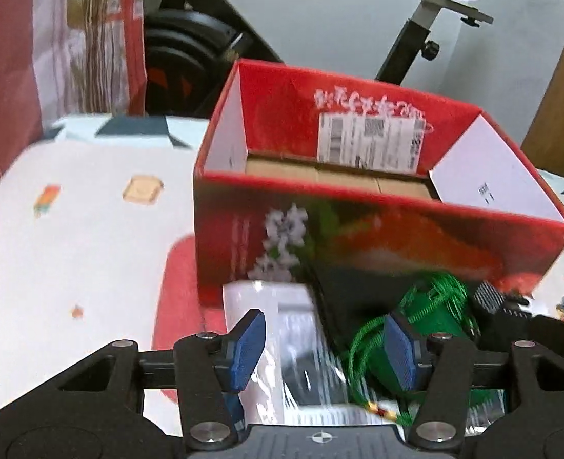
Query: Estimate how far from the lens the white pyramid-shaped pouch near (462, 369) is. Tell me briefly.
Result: I can't spot any white pyramid-shaped pouch.
Query: Give the depth of the red cardboard box near (371, 236) relative to the camera. Tell me briefly.
Result: Close to 252 millimetres.
Query: Locate the tablecloth with one point.
Result: (48, 241)
